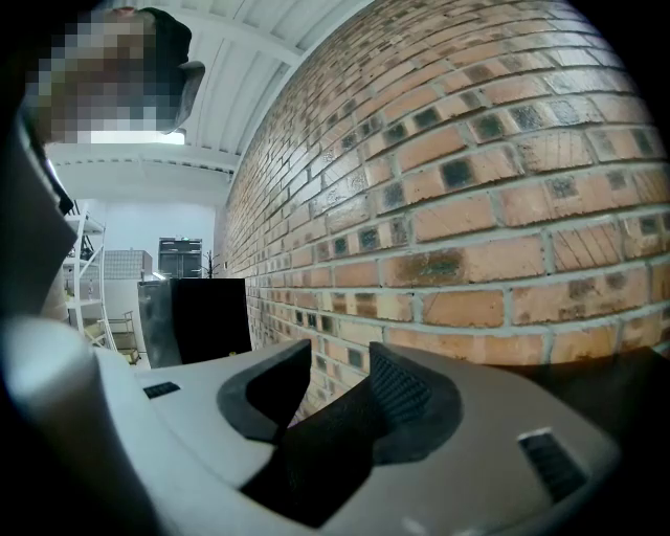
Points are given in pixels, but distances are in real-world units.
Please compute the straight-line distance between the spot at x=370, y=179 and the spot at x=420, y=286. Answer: They're about 8.5 inches apart.
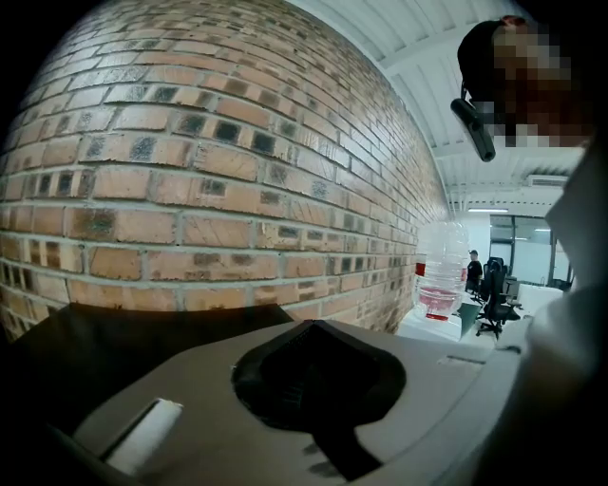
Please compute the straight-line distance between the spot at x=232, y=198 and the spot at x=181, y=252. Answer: They're about 4.8 inches apart.
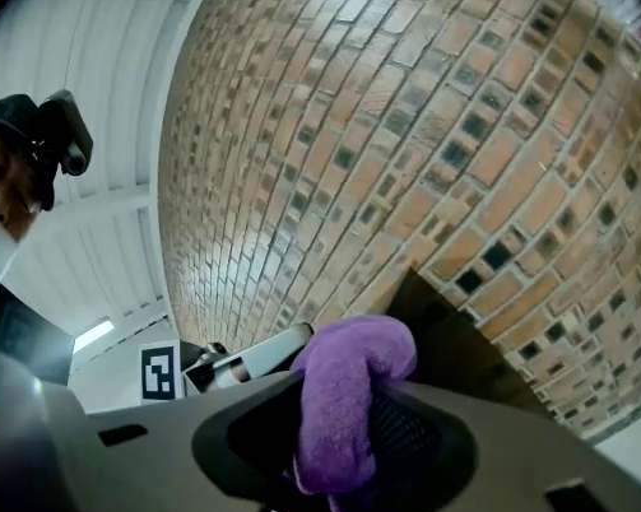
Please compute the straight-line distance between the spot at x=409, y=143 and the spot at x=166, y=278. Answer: They're about 81.1 inches apart.
